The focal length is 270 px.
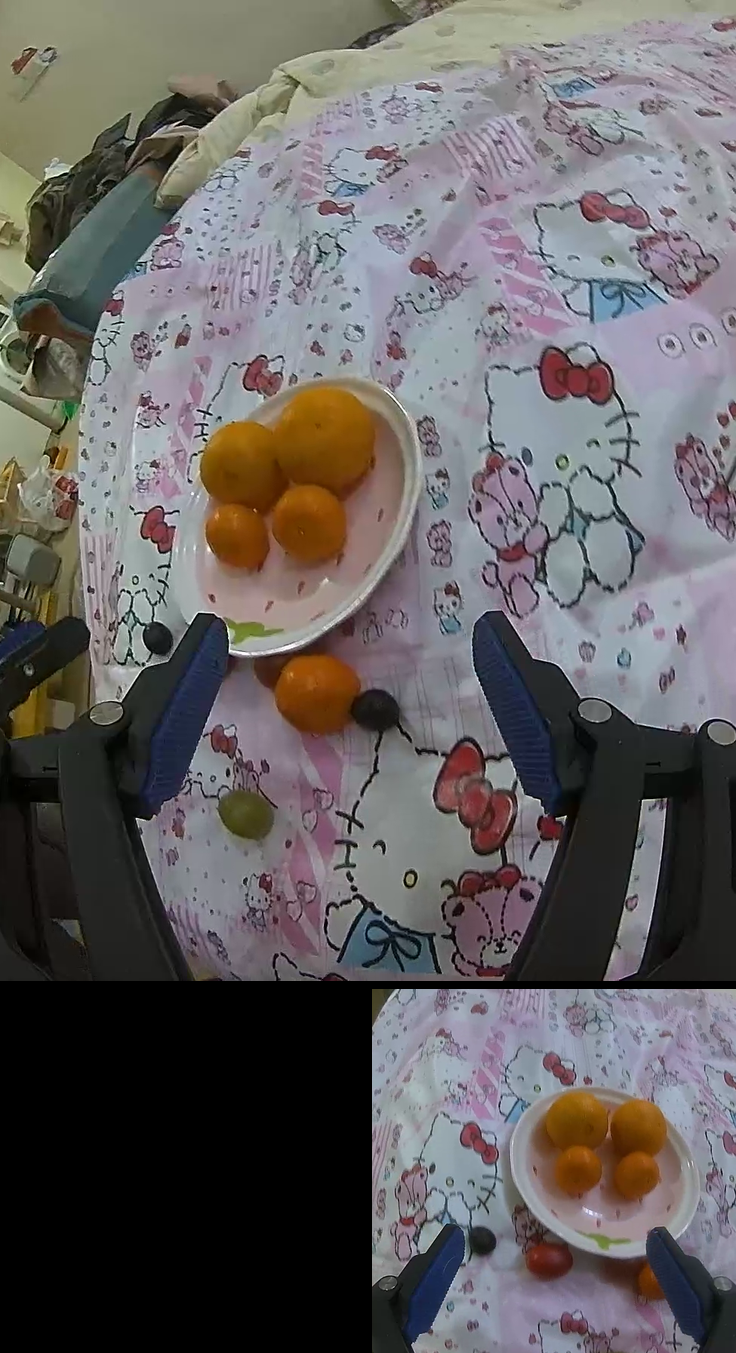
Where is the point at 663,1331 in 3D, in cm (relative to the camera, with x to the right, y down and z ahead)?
(9.9, 14.8, 19.6)

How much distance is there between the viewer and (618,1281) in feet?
0.712

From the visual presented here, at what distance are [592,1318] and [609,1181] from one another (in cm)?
13.5

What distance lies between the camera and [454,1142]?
8.93 inches

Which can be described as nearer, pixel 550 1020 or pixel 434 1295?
pixel 434 1295

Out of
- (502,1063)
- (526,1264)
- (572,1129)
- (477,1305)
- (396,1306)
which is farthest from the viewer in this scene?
(502,1063)

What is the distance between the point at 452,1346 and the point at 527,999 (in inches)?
18.59

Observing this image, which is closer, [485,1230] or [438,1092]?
[485,1230]

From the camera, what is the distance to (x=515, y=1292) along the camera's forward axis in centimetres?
19.7

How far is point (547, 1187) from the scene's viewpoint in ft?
0.813

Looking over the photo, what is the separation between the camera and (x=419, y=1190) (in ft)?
0.672

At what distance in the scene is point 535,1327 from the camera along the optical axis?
7.24 inches

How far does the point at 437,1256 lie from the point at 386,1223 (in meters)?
0.152

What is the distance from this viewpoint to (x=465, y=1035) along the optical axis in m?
0.305

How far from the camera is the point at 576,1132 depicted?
242 millimetres

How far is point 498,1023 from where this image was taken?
13.22 inches

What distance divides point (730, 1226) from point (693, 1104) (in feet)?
0.581

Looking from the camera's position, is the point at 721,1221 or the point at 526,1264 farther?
the point at 721,1221

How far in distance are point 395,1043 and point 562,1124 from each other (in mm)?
254

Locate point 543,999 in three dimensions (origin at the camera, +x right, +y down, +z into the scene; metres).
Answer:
(-0.019, -0.297, 0.392)

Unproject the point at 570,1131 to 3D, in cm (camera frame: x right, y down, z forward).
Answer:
(1.5, -3.7, 24.2)

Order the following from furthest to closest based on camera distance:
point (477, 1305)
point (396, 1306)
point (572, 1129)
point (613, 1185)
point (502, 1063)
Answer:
point (502, 1063), point (613, 1185), point (572, 1129), point (477, 1305), point (396, 1306)

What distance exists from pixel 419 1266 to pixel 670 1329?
22.5cm
